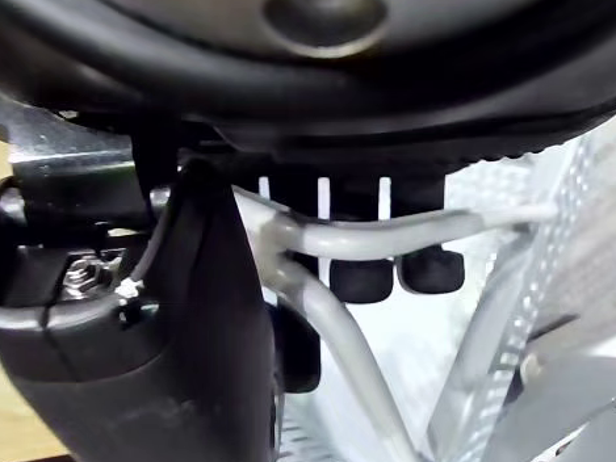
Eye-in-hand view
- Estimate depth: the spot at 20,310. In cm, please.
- 5 cm
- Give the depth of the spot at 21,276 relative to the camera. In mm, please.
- 55 mm
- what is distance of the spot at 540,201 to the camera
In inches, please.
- 7 in
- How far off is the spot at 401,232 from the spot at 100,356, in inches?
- 3 in
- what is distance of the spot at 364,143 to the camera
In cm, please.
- 7 cm
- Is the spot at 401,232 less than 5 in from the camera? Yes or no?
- yes
